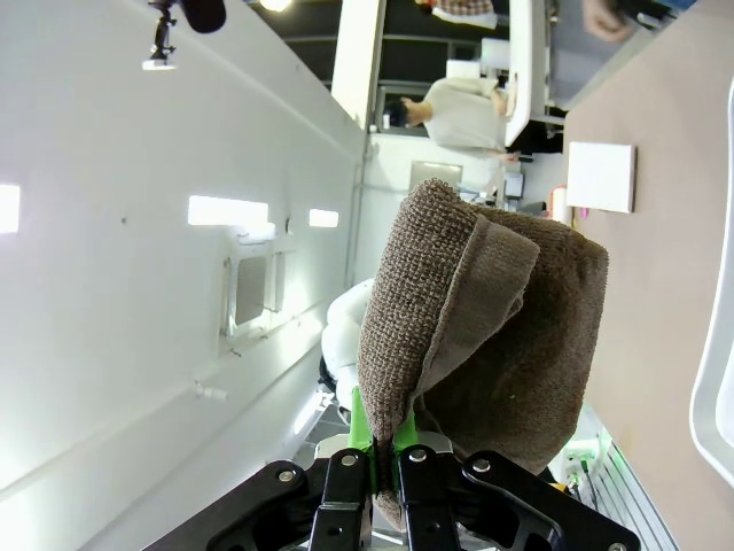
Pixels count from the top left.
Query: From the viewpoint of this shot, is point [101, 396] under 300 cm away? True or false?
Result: true
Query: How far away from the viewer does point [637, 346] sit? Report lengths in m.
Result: 0.500 m
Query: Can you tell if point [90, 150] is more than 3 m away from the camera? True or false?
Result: false
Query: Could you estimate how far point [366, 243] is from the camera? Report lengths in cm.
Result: 562.2 cm
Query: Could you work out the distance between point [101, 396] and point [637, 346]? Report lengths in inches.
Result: 83.4 in
